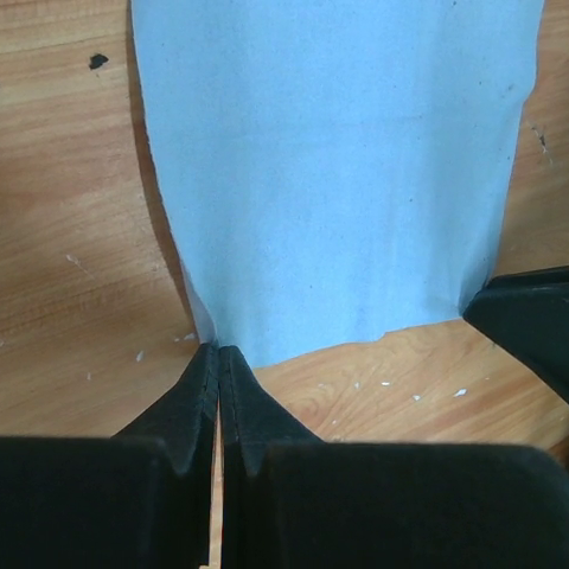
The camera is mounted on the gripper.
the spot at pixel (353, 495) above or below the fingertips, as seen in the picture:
below
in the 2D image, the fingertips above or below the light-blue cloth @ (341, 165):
below
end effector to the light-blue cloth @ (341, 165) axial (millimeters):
44
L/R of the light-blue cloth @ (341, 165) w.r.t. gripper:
right
